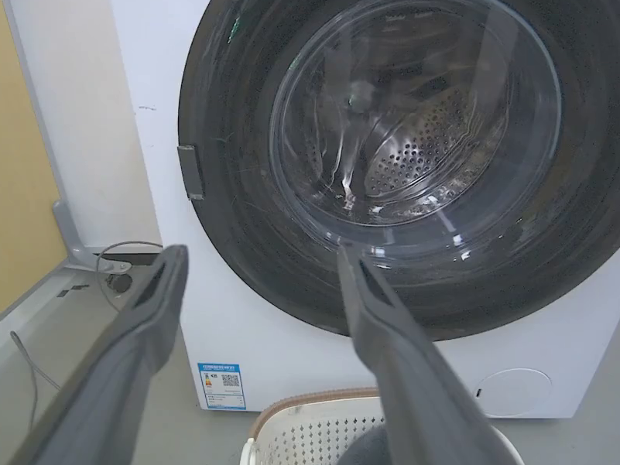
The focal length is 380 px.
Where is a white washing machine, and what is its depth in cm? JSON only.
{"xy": [433, 112], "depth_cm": 45.0}
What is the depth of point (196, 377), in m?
0.631
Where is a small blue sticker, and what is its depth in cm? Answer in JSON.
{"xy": [220, 377], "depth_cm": 62.0}
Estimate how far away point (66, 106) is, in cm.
100.0
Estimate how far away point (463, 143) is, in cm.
46.0
